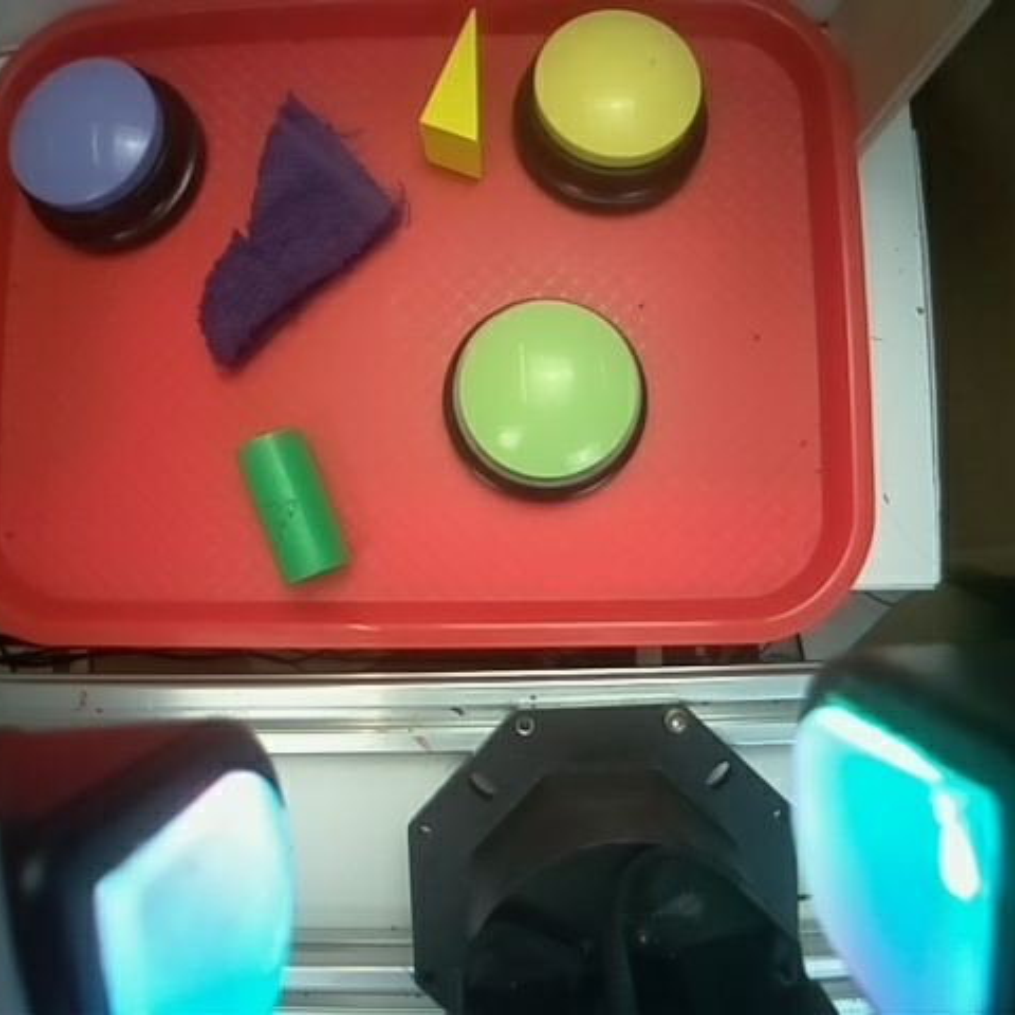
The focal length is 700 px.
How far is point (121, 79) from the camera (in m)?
0.277
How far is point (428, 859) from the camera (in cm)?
25.7
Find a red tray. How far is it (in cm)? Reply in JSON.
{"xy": [100, 512], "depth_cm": 29.7}
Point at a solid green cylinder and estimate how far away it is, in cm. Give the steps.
Position in the image: (278, 466)
Endpoints: (265, 434), (318, 574)
Size in the image = sqrt((318 - 265)**2 + (574 - 434)**2) = 150 px
Real size ~ 5.9 cm
Depth = focal length * real size / size in the image = 700 * 5.9 / 150 = 27.5 cm
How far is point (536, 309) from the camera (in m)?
0.276
